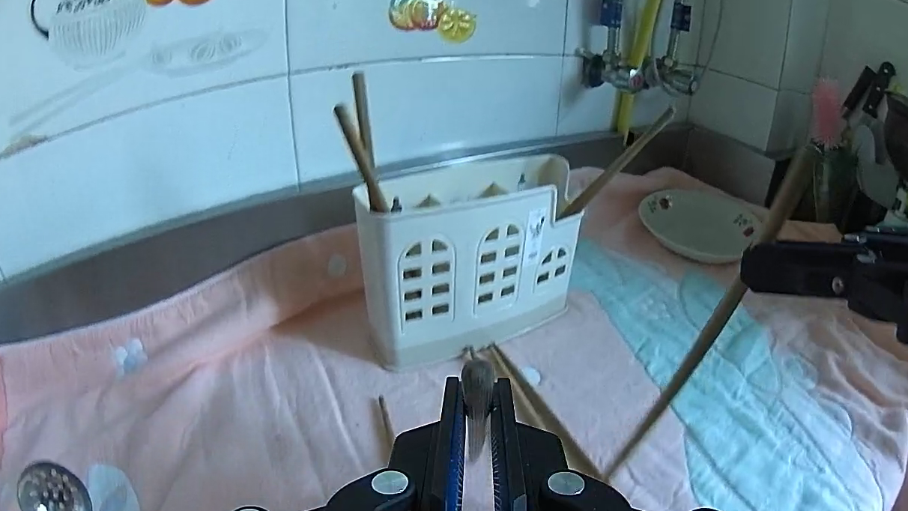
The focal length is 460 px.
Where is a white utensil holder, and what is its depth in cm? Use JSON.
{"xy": [475, 270], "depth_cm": 35.9}
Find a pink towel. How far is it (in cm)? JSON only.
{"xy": [212, 375], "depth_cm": 34.6}
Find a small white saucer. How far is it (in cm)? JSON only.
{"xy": [694, 229], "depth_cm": 60.0}
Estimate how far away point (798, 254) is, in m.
0.139
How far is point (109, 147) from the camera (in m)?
0.288
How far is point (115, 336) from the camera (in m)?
0.328
